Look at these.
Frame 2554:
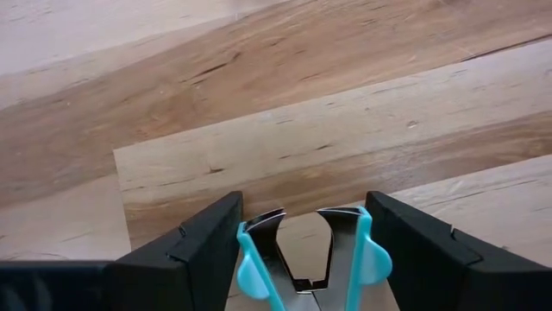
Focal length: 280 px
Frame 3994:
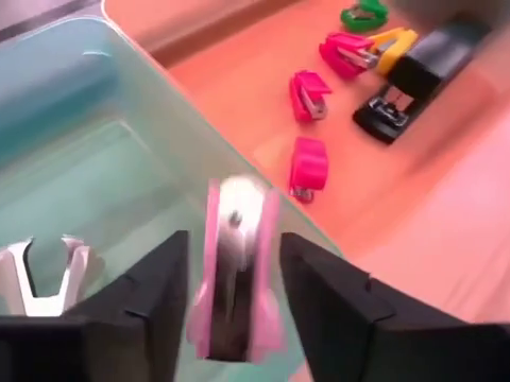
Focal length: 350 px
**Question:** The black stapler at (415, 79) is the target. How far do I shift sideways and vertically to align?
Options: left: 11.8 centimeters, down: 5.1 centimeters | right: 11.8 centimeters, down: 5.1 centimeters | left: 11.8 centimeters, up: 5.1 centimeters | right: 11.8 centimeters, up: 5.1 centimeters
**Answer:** right: 11.8 centimeters, up: 5.1 centimeters

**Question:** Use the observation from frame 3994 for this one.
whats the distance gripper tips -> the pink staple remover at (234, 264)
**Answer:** 1.3 centimeters

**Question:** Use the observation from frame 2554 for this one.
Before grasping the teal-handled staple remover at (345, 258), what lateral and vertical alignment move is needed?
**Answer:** right: 1.0 centimeters, down: 0.2 centimeters

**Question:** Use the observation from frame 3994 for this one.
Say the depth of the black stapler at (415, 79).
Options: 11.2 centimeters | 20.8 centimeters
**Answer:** 20.8 centimeters

